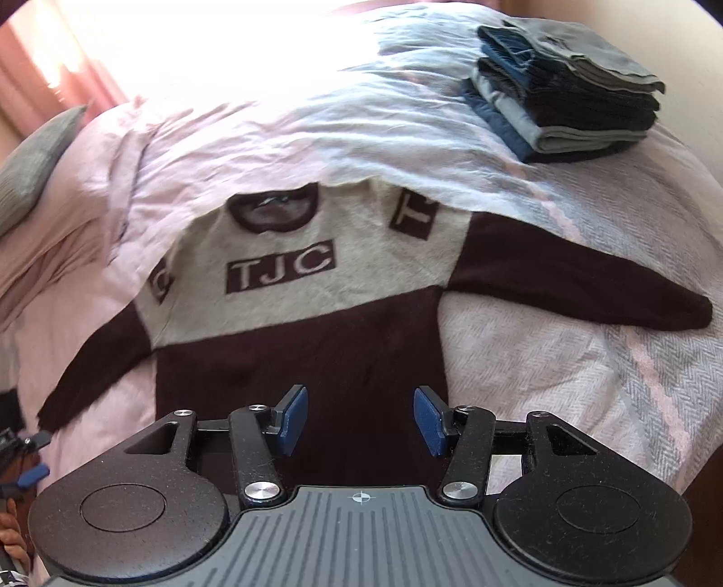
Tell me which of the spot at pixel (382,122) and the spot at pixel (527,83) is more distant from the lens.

spot at pixel (382,122)

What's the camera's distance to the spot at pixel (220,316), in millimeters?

445

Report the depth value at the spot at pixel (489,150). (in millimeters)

471

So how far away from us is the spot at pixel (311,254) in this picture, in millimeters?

457

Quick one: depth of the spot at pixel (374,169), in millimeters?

492

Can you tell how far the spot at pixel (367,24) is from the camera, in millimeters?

755

